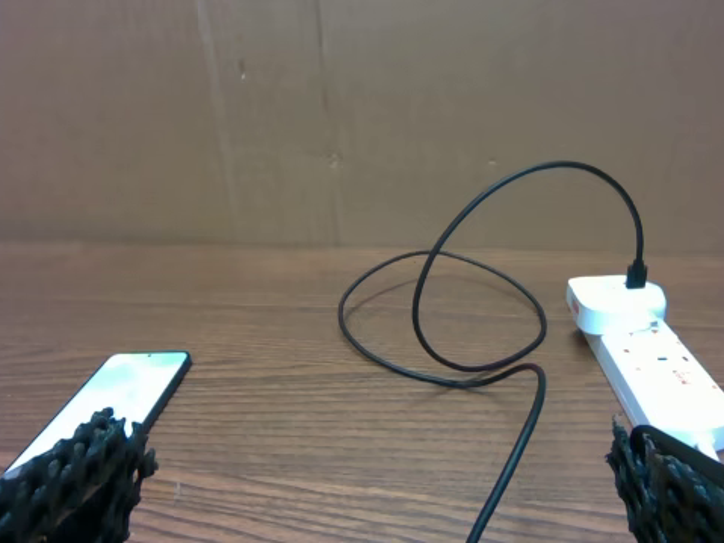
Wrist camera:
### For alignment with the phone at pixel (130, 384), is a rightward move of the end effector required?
no

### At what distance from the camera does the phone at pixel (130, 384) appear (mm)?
Looking through the camera, the phone at pixel (130, 384) is about 392 millimetres away.

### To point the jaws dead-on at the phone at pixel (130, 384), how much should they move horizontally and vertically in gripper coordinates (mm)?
The alignment correction needed for the phone at pixel (130, 384) in gripper coordinates is 208 millimetres to the left and 177 millimetres down.

